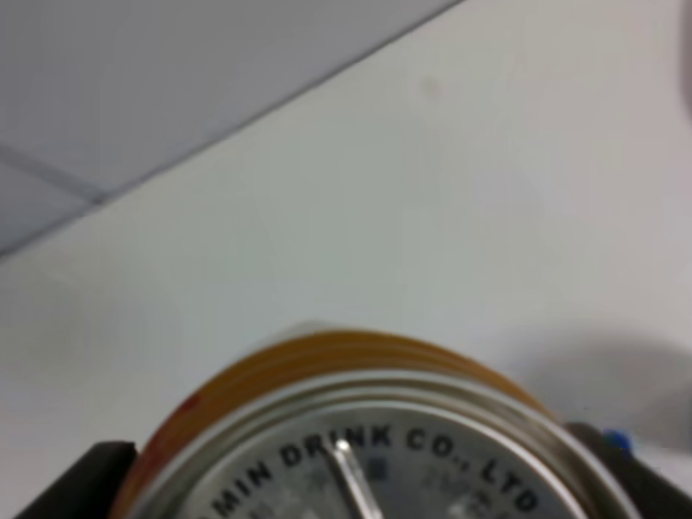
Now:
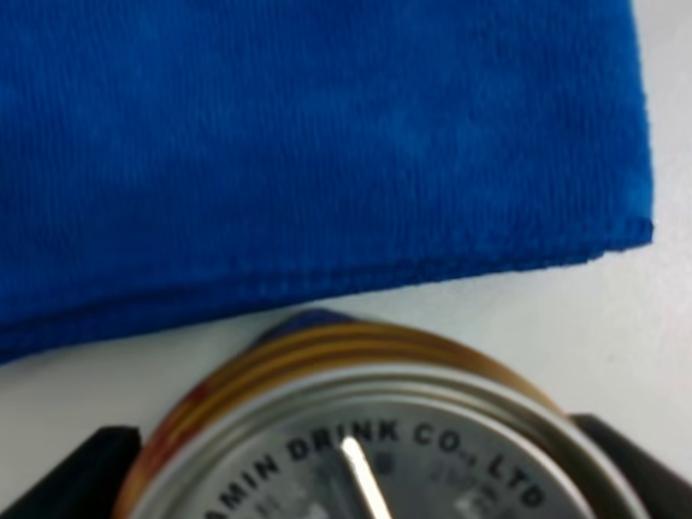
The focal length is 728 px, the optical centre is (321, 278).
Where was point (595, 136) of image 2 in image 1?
out of view
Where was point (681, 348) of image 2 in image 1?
out of view
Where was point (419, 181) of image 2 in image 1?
out of view
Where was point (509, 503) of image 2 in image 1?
moved
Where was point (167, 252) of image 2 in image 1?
out of view
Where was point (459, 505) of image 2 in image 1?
moved
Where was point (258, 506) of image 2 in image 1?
moved
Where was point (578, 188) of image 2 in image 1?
out of view
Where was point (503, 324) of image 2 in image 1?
out of view
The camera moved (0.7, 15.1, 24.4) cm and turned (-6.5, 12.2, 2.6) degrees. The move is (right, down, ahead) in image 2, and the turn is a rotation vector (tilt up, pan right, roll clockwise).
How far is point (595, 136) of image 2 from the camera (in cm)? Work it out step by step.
Same point in image 1: out of view, so can't triangulate
Estimated depth ≈ 13.4 cm
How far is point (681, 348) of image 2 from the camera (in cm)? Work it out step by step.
Same point in image 1: out of view, so can't triangulate
Estimated depth ≈ 18.2 cm
